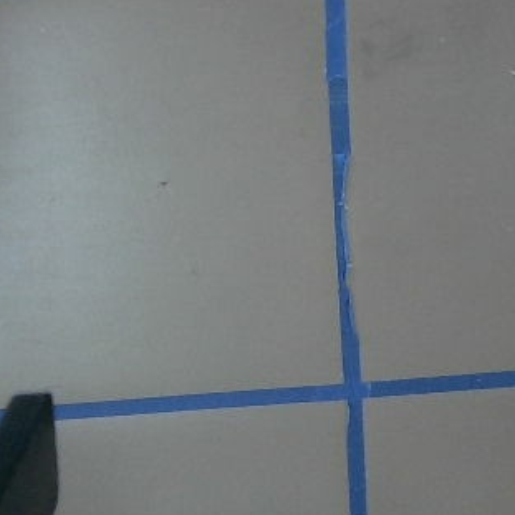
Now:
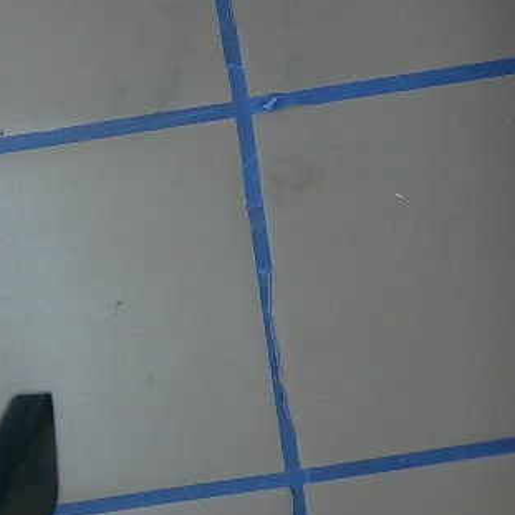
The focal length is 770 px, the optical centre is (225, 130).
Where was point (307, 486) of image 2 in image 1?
[367, 400]
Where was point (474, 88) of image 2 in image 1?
out of view
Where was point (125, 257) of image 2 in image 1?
[173, 129]
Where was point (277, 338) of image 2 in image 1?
[349, 236]
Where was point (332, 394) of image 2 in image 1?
[407, 303]
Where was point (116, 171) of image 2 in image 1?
[168, 23]
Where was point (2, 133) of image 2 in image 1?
out of view
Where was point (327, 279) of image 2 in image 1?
[416, 170]
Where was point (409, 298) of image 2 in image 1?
[513, 200]
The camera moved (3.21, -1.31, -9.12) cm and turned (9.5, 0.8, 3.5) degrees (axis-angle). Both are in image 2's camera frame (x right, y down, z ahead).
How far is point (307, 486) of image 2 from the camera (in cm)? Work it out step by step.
In image 1: (367, 400)
Lens distortion: small
Without the rotation = (367, 400) rotated by (-9.5, -0.8, -3.5) degrees = (388, 543)
Disparity in x = 388 - 307 = 81 px
Pixels from centre = 388 - 225 = 163 px
Depth = (focal length * move right - pixels from centre * move ahead) / disparity = (770 * 3.21 - 163 * (-9.12)) / 81 = (2471.7 - (-1486.56)) / 81 = 3958.26 / 81 = 48.9 cm
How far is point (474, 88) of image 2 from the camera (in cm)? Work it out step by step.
In image 1: out of view, so can't triangulate
Depth by eye ≈ 46.7 cm
